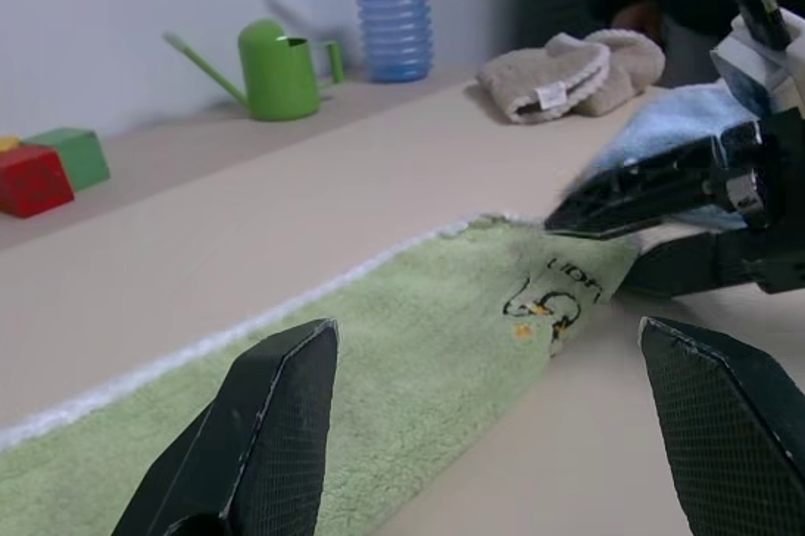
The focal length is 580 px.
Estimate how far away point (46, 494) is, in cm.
18.3
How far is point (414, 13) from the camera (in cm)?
66.9
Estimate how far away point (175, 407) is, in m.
0.21
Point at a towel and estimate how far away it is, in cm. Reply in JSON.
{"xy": [590, 75], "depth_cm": 52.0}
